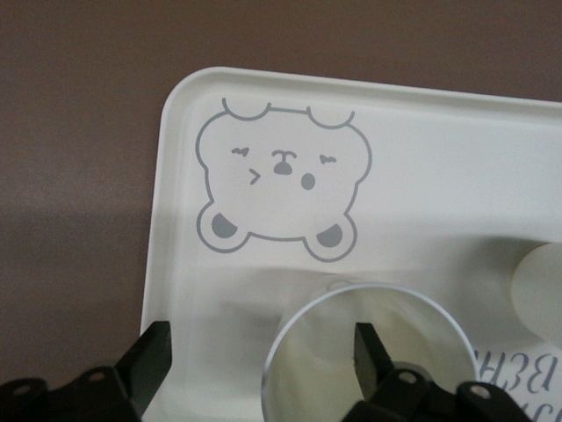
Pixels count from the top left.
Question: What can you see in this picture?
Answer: A pale tray with a cartoon face and some lettering, an open cup, part of another pale rounded object, black gripper jaws and a brown surface.

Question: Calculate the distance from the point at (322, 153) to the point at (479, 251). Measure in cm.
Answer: around 11.0 cm

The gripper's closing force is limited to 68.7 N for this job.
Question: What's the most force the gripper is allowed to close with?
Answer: The closing force is limited to 68.7 N.

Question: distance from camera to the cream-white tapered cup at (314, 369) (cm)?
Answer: around 19.3 cm

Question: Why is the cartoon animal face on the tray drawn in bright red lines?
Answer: It isn't; the lines are grey.

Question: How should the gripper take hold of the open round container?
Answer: Pinch the rim gently and keep it upright.

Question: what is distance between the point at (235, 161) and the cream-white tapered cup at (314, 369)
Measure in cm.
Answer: around 12.8 cm

